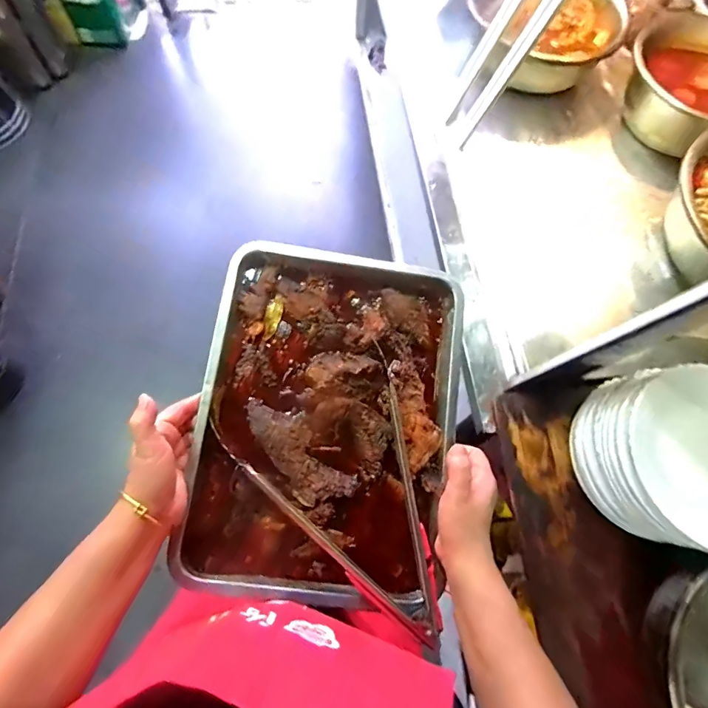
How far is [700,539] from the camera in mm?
458

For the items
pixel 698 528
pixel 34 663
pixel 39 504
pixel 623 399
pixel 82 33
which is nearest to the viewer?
pixel 34 663

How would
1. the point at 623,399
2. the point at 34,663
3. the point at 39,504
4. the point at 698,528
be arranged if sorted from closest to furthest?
the point at 34,663 → the point at 698,528 → the point at 623,399 → the point at 39,504

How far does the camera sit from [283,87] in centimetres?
206.7

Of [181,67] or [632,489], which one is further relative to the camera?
[181,67]

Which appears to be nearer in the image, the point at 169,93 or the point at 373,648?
the point at 373,648

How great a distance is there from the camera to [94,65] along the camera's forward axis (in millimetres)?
1703

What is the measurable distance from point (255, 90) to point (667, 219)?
188.8cm

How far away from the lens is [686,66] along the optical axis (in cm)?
87.9

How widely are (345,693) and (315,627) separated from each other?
83mm

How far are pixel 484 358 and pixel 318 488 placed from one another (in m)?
0.397

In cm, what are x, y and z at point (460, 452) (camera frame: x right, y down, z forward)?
(10.7, 9.9, 42.7)

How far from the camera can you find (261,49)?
2039 millimetres

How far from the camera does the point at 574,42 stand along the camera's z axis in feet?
2.931

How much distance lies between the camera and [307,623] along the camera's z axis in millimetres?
381

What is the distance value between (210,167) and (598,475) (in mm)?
1859

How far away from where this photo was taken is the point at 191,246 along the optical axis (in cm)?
182.3

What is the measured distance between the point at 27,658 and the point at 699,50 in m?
1.377

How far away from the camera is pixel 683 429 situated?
525mm

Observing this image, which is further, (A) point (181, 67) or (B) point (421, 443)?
(A) point (181, 67)

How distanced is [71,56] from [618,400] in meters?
2.169

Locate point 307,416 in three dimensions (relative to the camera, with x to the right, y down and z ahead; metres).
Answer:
(-0.054, 0.072, 0.491)

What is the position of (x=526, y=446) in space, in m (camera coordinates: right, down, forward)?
(0.260, 0.139, 0.638)
